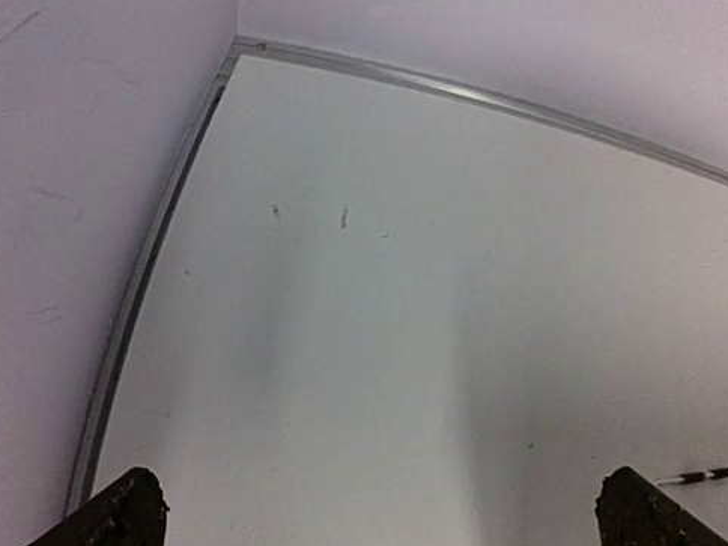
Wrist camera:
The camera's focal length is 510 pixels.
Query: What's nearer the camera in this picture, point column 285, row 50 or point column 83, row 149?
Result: point column 83, row 149
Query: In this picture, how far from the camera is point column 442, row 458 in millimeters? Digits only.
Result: 386
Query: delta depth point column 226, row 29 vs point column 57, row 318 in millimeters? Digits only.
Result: 218
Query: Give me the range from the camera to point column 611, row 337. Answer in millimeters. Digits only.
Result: 456
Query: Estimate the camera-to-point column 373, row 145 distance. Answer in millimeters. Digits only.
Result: 511
